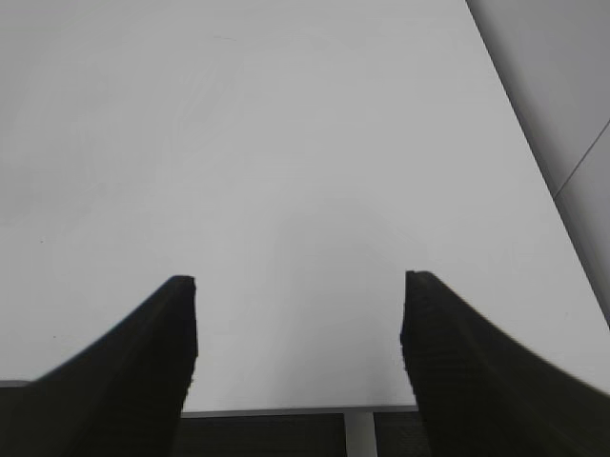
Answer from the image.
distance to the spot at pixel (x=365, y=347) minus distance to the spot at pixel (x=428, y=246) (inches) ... -2.1
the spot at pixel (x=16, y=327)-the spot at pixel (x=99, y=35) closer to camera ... spot at pixel (x=16, y=327)
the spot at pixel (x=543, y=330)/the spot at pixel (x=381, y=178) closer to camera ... spot at pixel (x=543, y=330)
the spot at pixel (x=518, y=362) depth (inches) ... 3.1
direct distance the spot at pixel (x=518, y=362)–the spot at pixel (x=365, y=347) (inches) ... 11.4
